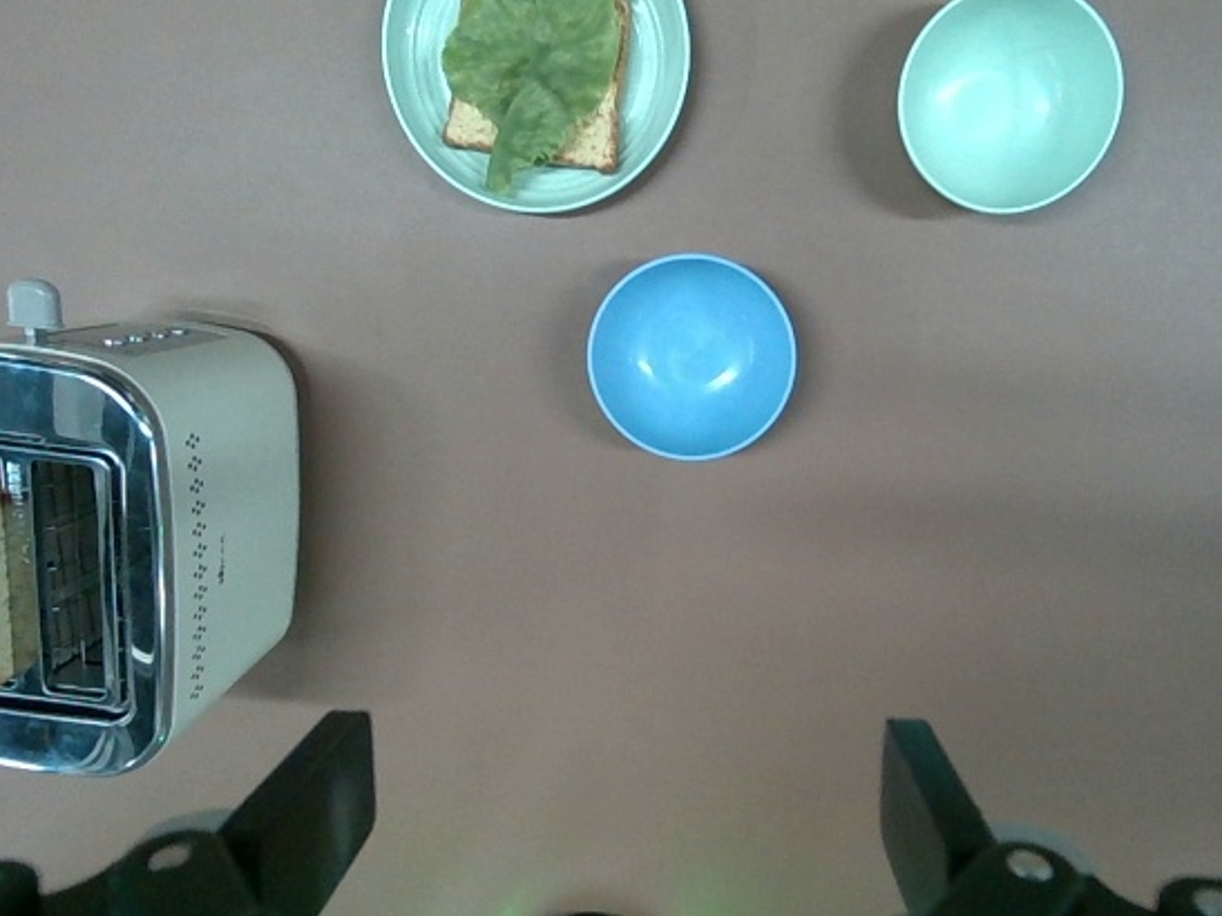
Input: In the wrist camera's frame, what's the left/right, up/down and forward/back translation from the blue bowl near (689, 340) to the green bowl near (1013, 81)?
[1] right 0.209 metres; up 0.162 metres; back 0.055 metres
[2] left 0.209 metres; down 0.162 metres; back 0.055 metres
[3] right 0.209 metres; down 0.162 metres; back 0.055 metres
[4] left 0.209 metres; up 0.162 metres; back 0.055 metres
Output: 1
Input: With the gripper fingers opening to 0.06 metres, is the blue bowl near (689, 340) too wide to fit between them?
[1] Yes
[2] No
Output: 1
